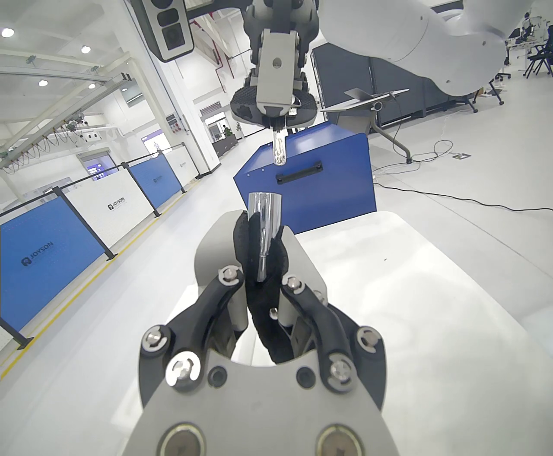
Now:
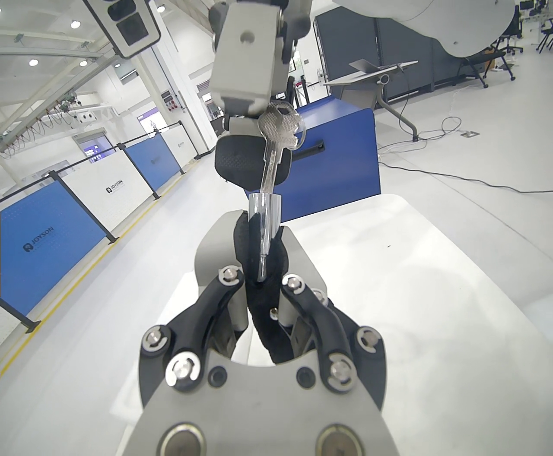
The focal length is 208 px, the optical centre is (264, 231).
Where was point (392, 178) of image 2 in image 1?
[387, 197]
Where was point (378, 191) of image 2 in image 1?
[374, 209]
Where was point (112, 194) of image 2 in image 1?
[113, 211]
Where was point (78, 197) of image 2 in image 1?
[79, 213]
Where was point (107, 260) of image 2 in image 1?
[104, 277]
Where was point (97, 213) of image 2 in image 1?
[97, 230]
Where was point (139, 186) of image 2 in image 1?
[140, 203]
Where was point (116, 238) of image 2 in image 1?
[114, 255]
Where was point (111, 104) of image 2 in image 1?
[117, 125]
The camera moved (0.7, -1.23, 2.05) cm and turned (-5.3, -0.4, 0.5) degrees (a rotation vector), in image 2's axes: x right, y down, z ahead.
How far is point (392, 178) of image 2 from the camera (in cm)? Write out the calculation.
In image 1: (387, 197)
Lens distortion: small
Corrected for the turn = (387, 197) rotated by (5.3, 0.4, -0.5) degrees = (391, 176)
Parallax in y = 176 − 178 = -2 px, too small to triangulate
Depth ≈ 176.4 cm
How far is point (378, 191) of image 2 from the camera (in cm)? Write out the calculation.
In image 1: (374, 209)
Lens distortion: small
Corrected for the turn = (374, 209) rotated by (5.3, 0.4, -0.5) degrees = (377, 188)
Parallax in y = 188 − 191 = -3 px, too small to triangulate
Depth ≈ 61.8 cm
